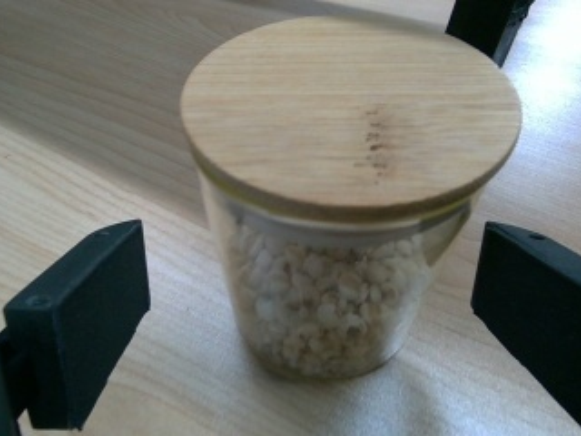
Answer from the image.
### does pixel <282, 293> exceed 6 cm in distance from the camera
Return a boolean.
true

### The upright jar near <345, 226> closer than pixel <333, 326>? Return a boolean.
true

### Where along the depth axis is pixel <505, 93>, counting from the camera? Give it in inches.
3.1 in

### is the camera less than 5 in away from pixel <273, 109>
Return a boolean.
true

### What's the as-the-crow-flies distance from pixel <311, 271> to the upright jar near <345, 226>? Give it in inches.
0.7 in

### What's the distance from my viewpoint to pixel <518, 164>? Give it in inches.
7.3 in

